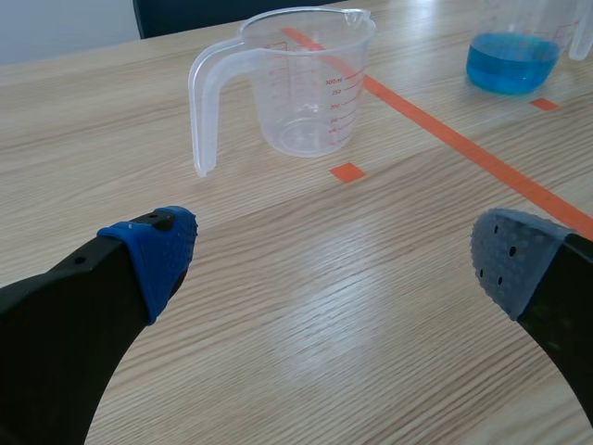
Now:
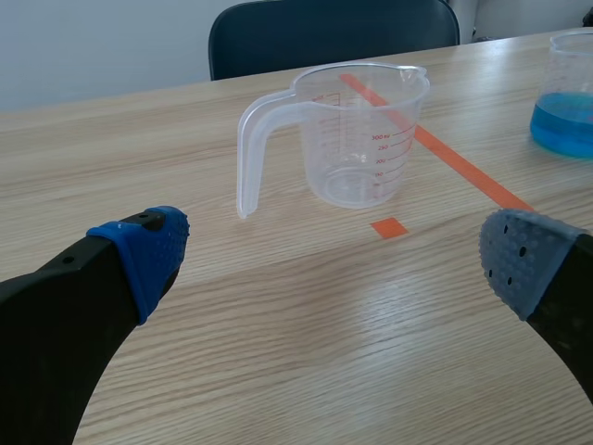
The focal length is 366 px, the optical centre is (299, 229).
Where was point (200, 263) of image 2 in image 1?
hidden
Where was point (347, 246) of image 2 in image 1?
[310, 193]
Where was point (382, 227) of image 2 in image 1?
[341, 172]
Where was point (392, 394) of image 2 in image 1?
[369, 318]
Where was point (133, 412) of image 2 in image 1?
[124, 372]
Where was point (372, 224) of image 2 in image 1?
[331, 171]
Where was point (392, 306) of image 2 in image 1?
[359, 243]
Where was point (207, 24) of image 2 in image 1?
out of view
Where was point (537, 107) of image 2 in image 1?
[472, 48]
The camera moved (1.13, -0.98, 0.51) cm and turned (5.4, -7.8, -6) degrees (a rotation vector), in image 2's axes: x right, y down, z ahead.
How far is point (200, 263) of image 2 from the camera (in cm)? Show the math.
In image 1: hidden, so can't triangulate
Depth by eye ≈ 24.7 cm
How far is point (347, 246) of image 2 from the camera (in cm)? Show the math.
In image 1: (310, 193)
Lens distortion: small
With the camera's turn undone = (310, 193) rotated by (-5.4, 7.8, 6) degrees = (362, 231)
Shift in x = 362 − 347 = 15 px
Pixels from centre = 362 − 299 = 63 px
Depth = (focal length × move right − pixels from centre × move ahead) ÷ shift = (366 × 1.13 − 63 × 0.51) ÷ 15 = (413.58 − 32.13) ÷ 15 = 381.45 ÷ 15 = 25.4 cm
